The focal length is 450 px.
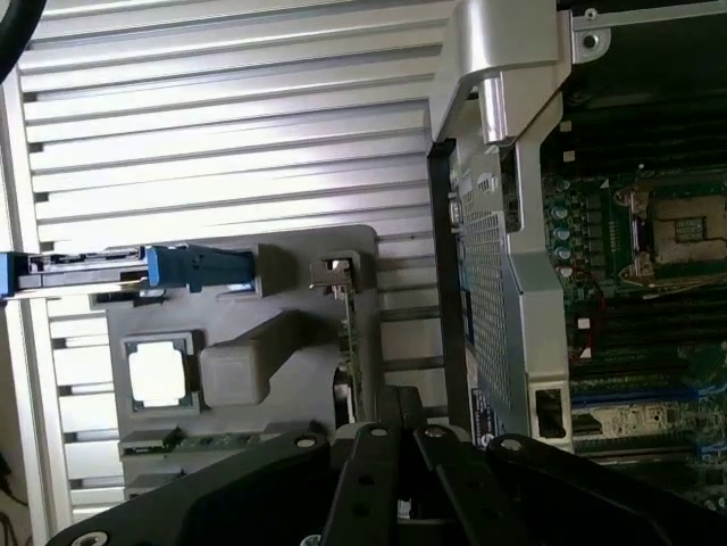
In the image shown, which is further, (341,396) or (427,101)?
(427,101)

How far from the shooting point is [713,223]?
1.022 ft

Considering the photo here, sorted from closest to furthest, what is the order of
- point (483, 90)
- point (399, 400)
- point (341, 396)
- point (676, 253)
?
point (399, 400), point (483, 90), point (341, 396), point (676, 253)

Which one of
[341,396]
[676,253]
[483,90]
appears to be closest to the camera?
[483,90]

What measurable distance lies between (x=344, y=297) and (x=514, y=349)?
0.107 m

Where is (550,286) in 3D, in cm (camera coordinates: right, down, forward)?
(7.4, 0.3, 17.6)

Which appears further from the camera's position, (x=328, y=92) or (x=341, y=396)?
(x=328, y=92)

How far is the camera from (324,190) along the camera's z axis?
0.351 metres

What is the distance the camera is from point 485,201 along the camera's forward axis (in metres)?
0.190

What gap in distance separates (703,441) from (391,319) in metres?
0.243

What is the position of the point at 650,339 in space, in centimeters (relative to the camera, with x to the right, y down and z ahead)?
(20.7, 4.4, 31.9)

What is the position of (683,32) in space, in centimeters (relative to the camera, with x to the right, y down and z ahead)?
(13.6, -10.4, 18.8)

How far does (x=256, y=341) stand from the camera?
0.217 meters

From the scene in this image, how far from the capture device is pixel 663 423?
1.058 feet

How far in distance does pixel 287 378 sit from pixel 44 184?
0.254 metres

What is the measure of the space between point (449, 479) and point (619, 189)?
301 mm

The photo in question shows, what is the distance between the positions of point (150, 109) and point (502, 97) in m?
0.295

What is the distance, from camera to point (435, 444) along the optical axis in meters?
0.105

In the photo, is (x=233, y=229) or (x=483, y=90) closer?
(x=483, y=90)

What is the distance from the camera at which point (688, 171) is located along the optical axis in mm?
312

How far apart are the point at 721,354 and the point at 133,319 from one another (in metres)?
0.444

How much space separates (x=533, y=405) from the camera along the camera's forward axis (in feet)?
0.588

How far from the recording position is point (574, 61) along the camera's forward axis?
0.173 meters
